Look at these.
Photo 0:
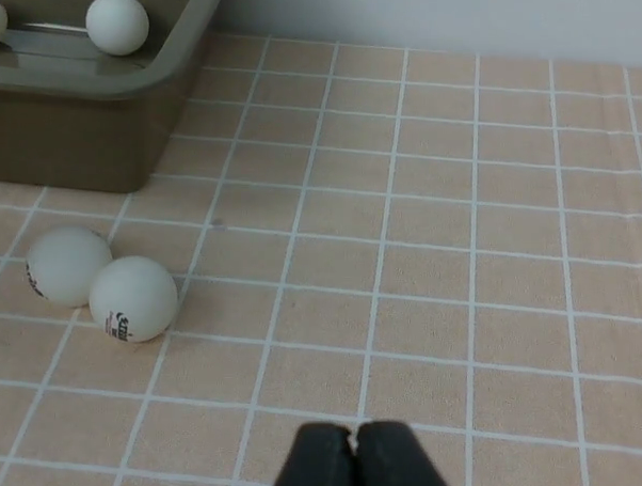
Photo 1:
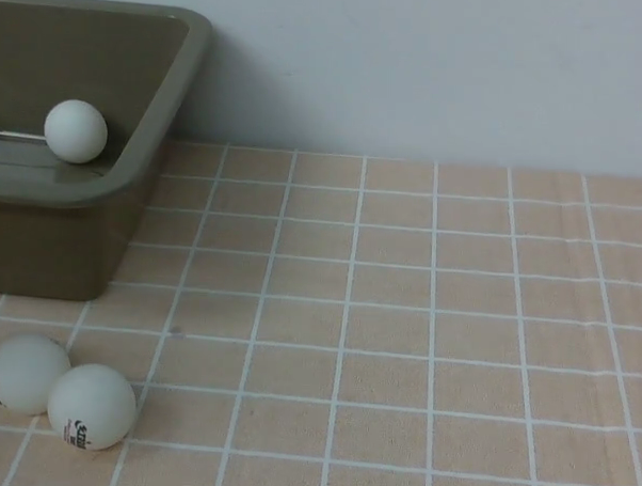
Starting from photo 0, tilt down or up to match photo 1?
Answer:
up
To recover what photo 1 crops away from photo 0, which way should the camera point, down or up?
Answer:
down
